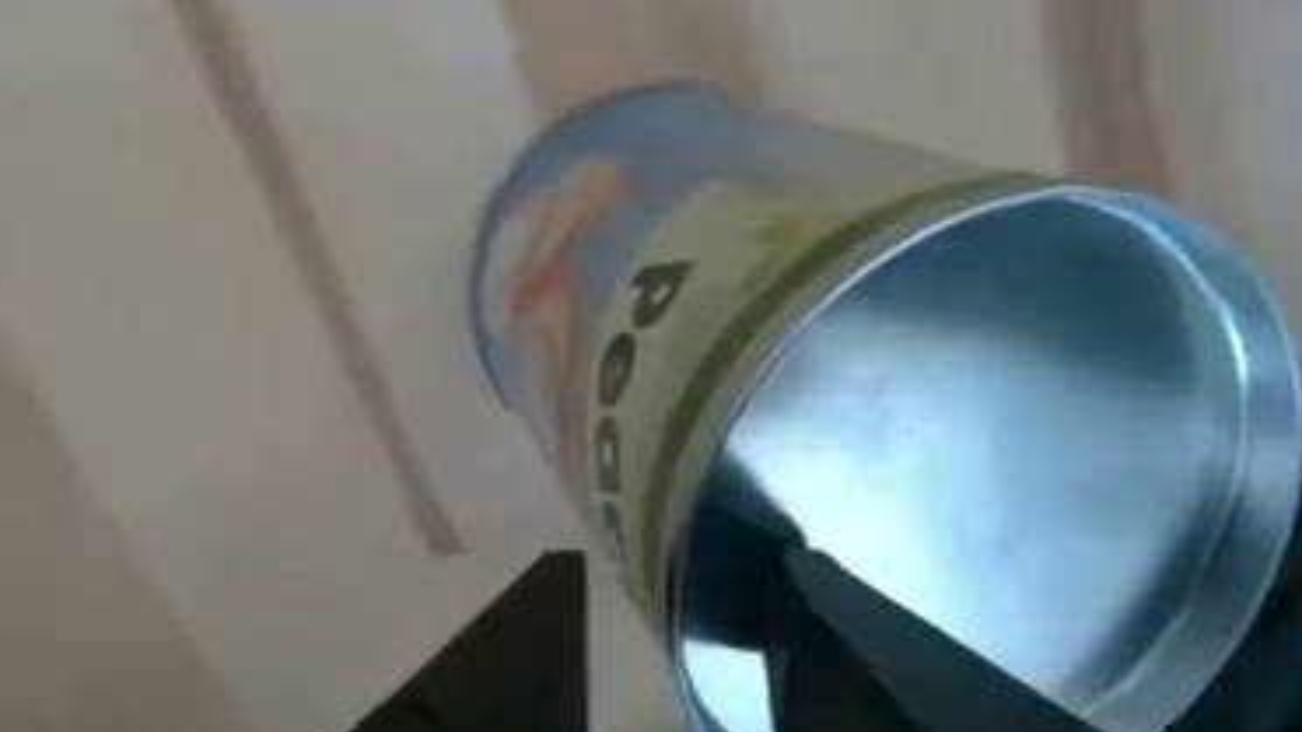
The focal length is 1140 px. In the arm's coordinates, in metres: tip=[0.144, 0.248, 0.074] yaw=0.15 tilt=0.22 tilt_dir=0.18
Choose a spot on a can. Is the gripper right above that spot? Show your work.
Can: pixel (845, 373)
Where the gripper would land: (681, 606)
Offset right in the picture ≈ 0.015 m
Offset up in the picture ≈ 0.022 m
Picture right, in the arm's axes = (cos(yaw), sin(yaw)) = (cos(0.15), sin(0.15)) = (0.989, 0.149)
Picture up, in the arm's axes = (-sin(yaw), cos(yaw)) = (-0.149, 0.989)
Move = offset right * picture right + offset up * picture up = 0.015 * (0.989, 0.149) + 0.022 * (-0.149, 0.989) = (0.012, 0.024) m
Goal = tip + move = (0.144, 0.248) + (0.012, 0.024) = (0.156, 0.272) m
Distance to move = sqrt(0.012^2 + 0.024^2) = 0.027 m
Lined up (within 0.02 m)? 0.027 >= 0.02, so no
